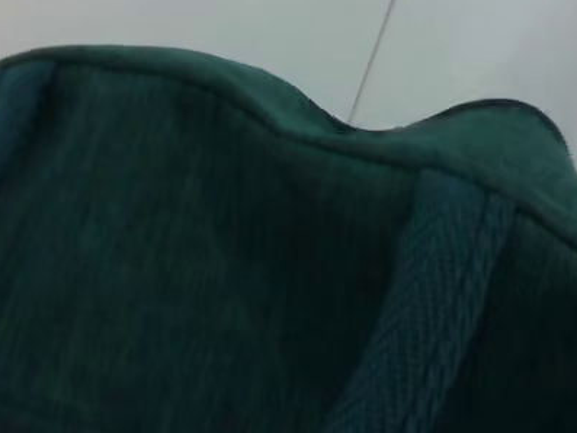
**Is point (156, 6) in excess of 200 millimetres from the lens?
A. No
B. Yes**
B

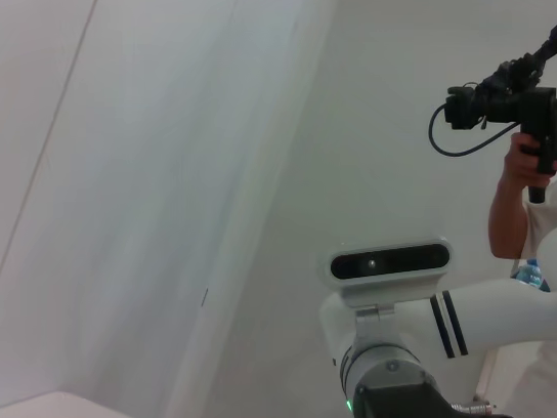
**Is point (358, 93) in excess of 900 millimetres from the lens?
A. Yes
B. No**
A

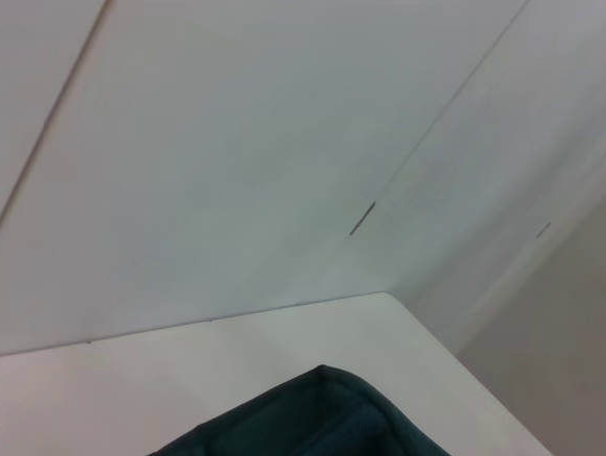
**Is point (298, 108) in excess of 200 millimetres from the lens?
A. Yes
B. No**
A

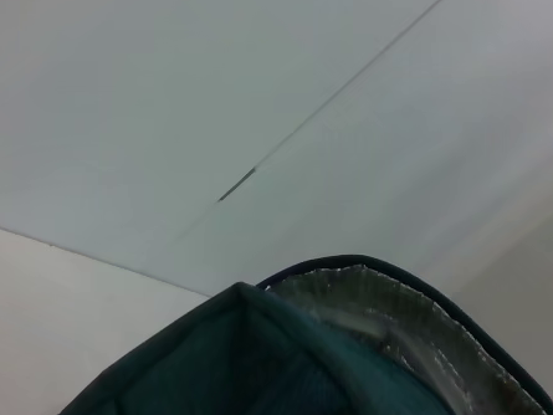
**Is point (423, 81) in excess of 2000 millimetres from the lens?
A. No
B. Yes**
A

